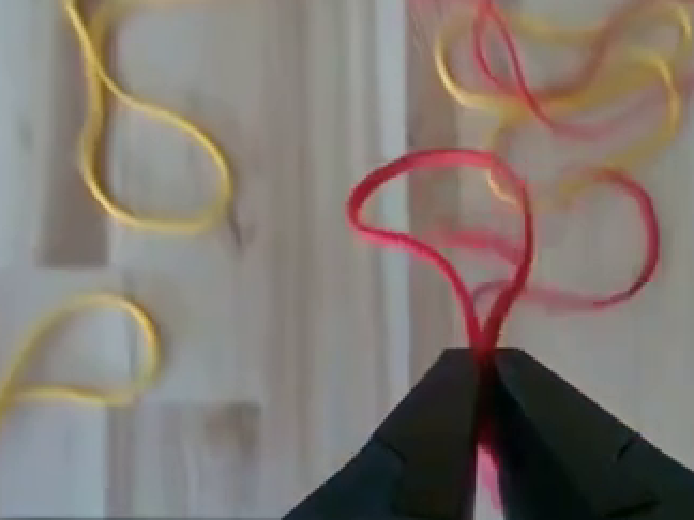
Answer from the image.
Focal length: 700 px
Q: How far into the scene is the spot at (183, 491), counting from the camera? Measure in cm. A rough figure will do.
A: Roughly 20 centimetres.
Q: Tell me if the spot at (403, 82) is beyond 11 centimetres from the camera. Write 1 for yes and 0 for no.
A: 1
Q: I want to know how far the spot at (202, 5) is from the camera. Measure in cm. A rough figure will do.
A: Roughly 22 centimetres.
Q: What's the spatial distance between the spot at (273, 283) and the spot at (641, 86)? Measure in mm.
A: Roughly 127 millimetres.
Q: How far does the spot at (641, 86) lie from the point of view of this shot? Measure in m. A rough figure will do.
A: Roughly 0.21 metres.
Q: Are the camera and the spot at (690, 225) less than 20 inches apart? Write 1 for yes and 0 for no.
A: 1
